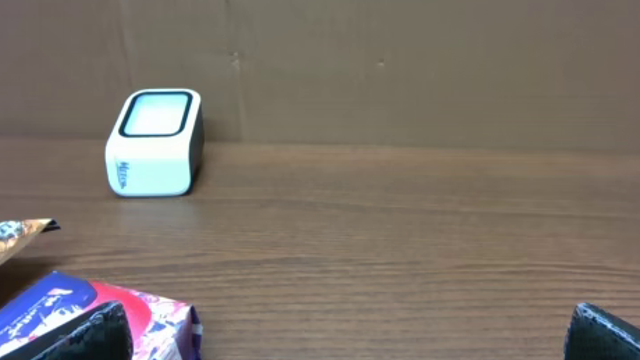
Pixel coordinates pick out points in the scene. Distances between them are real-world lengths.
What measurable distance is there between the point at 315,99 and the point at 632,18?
0.42 meters

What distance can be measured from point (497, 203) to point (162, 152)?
373 mm

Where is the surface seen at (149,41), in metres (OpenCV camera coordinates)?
(-0.228, -0.187, 0.610)

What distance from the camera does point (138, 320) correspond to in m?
0.27

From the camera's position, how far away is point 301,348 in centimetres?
32.5

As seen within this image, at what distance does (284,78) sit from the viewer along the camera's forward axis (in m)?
0.62

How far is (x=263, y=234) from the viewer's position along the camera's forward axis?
45.2 centimetres

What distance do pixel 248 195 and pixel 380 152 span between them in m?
0.20

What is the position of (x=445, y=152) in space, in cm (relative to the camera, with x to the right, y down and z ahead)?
(17.7, -3.9, 62.2)

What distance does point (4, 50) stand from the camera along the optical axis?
63.6cm

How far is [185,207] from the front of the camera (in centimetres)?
49.8

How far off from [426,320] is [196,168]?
358mm

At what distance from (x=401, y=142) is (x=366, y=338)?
0.36m

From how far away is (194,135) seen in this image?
1.735 feet

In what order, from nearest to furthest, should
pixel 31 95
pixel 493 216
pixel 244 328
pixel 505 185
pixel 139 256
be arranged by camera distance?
pixel 244 328, pixel 139 256, pixel 493 216, pixel 505 185, pixel 31 95

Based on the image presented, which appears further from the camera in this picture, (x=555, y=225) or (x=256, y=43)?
(x=256, y=43)

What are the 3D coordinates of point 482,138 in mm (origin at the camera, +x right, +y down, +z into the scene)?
(231, -60, 629)

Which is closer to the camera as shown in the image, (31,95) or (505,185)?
(505,185)

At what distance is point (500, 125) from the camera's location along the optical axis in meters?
0.62

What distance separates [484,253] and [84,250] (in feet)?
1.22

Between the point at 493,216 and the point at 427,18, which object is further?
the point at 427,18

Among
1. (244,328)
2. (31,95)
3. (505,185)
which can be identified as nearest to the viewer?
(244,328)

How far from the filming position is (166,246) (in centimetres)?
43.6
